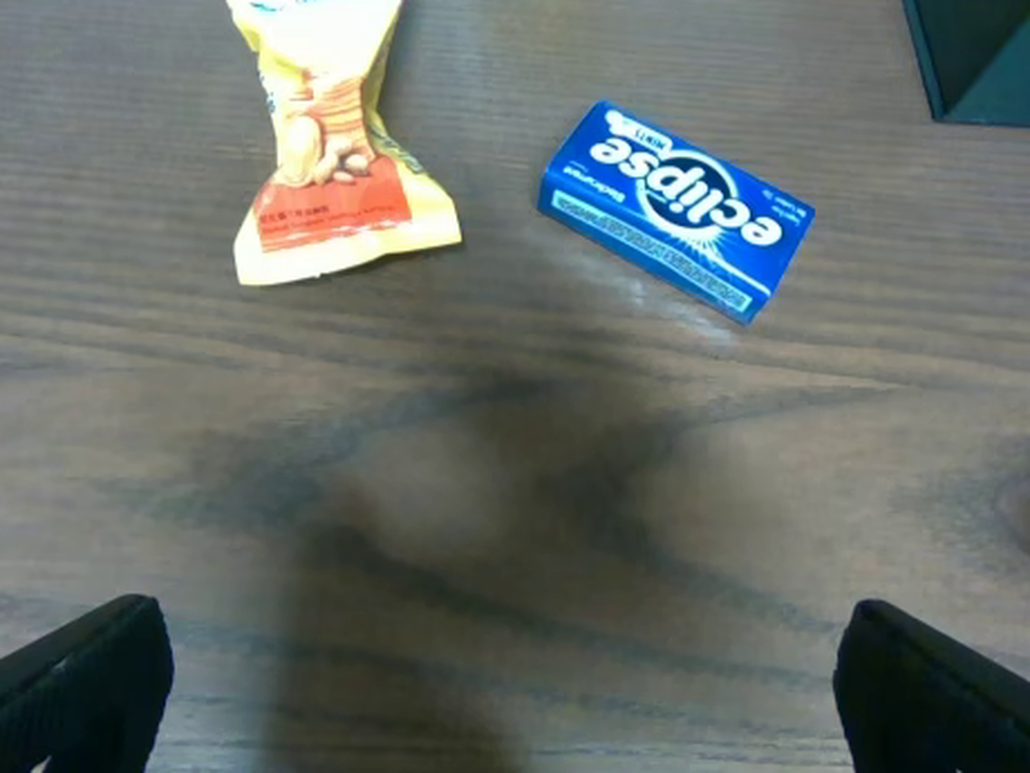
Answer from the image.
grip width for the blue Eclipse gum box seen at [650, 196]:
4 cm.
longest extent of the blue Eclipse gum box seen at [650, 196]:
8 cm.
